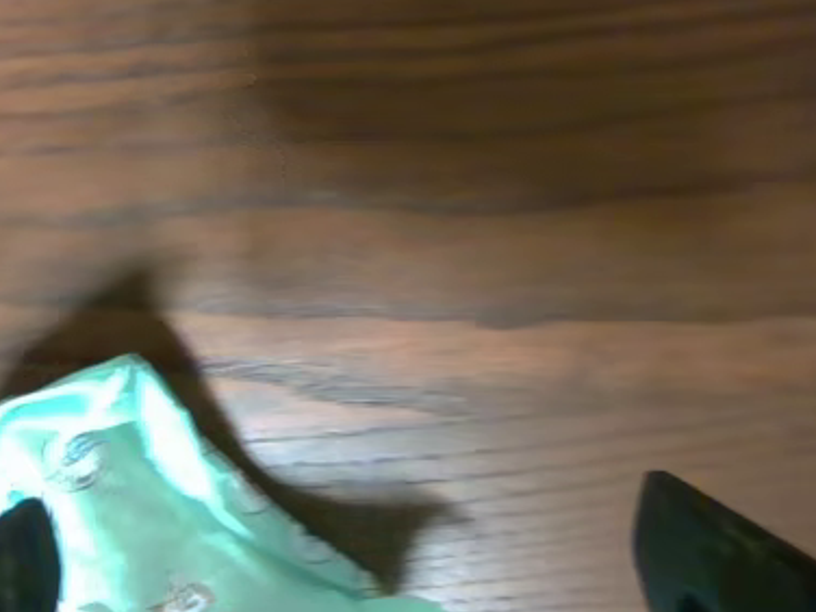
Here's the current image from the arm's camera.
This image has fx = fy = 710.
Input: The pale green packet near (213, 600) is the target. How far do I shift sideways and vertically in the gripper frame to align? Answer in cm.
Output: 2.4 cm left, then 4.5 cm down
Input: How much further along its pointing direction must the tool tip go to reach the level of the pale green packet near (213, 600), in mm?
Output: About 31 mm
